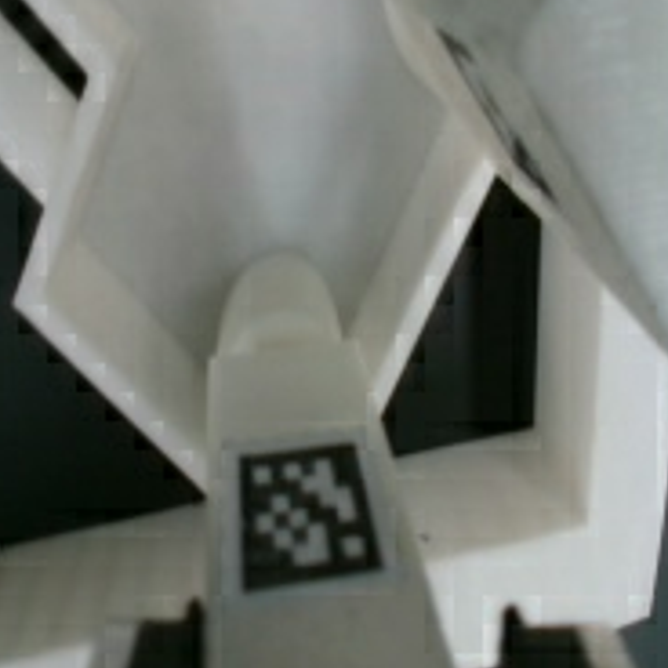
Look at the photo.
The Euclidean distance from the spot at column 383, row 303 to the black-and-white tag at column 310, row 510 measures 6.7 cm.
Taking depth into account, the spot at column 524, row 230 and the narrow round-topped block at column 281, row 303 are 6.7 cm apart.
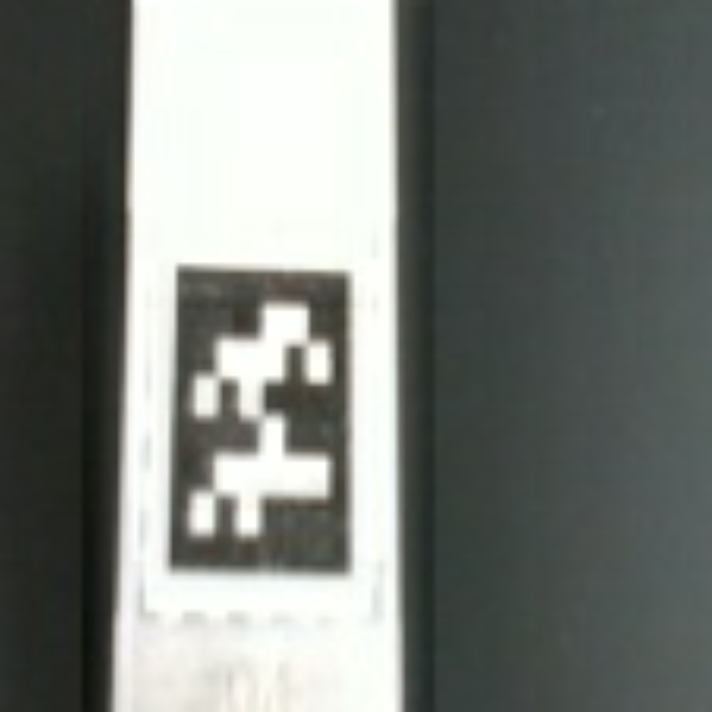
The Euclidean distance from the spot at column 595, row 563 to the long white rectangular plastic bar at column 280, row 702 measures 5.7 cm.
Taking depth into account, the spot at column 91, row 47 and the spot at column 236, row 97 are 4.3 cm apart.
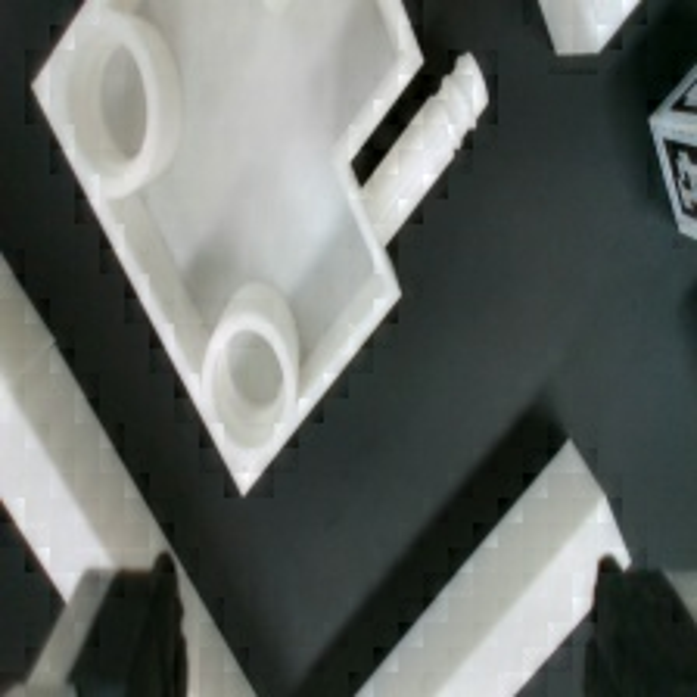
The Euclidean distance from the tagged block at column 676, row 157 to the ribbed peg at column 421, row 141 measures 9.5 cm.
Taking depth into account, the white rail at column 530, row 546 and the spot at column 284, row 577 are 10.4 cm apart.
